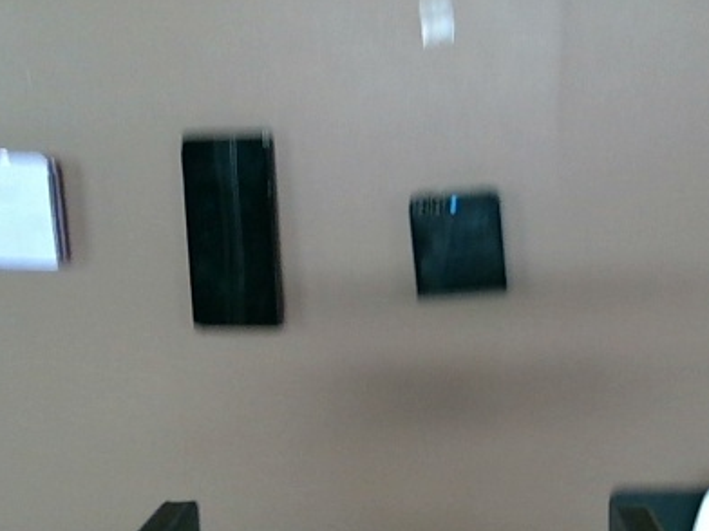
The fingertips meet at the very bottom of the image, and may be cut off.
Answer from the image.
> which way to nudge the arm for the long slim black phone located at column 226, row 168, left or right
left
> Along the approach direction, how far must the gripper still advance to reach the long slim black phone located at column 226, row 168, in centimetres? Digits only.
38.7
